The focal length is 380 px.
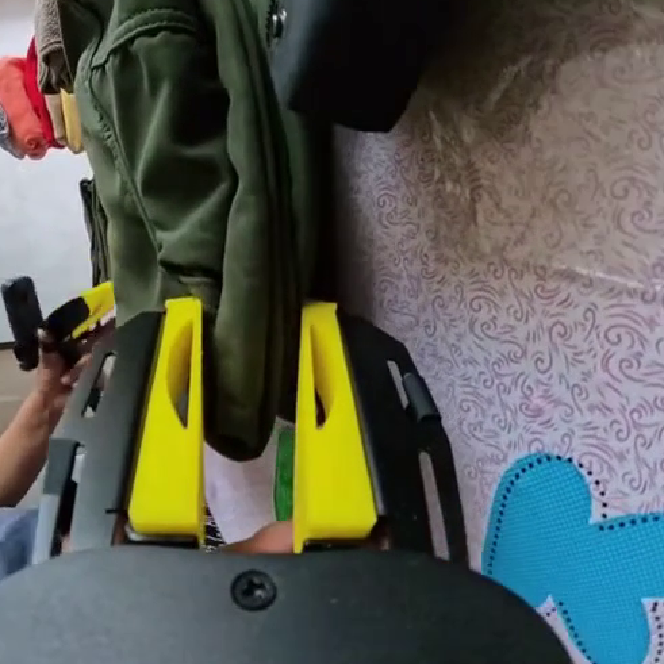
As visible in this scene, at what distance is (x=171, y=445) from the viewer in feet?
0.225

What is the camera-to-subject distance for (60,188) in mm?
1933

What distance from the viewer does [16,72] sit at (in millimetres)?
706

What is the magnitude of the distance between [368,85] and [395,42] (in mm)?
18

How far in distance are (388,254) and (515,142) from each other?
8.2 cm

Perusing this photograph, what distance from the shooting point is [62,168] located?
1904 mm

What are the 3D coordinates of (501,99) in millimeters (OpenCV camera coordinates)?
(67, -82, 120)

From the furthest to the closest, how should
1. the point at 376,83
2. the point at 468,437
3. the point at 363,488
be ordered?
the point at 468,437 → the point at 376,83 → the point at 363,488

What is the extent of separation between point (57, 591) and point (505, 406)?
15.5 centimetres

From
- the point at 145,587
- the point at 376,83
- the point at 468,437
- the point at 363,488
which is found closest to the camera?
the point at 145,587

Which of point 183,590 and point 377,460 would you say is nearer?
point 183,590

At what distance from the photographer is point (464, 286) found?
0.506ft

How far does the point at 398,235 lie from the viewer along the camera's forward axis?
17.9 centimetres

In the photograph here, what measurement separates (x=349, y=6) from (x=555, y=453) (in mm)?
169

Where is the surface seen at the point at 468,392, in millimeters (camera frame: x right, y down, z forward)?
(59, 26, 160)

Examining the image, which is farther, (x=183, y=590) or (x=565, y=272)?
(x=565, y=272)

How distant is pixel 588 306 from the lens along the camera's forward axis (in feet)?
0.386

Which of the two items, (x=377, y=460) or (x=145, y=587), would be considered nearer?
(x=145, y=587)

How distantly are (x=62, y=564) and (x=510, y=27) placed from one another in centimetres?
19.1

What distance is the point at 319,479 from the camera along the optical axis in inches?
2.80

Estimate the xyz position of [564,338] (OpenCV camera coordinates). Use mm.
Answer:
(85, 4, 127)

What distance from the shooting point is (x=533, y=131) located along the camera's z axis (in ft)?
0.375

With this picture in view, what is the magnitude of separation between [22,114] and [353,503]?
133.8 centimetres
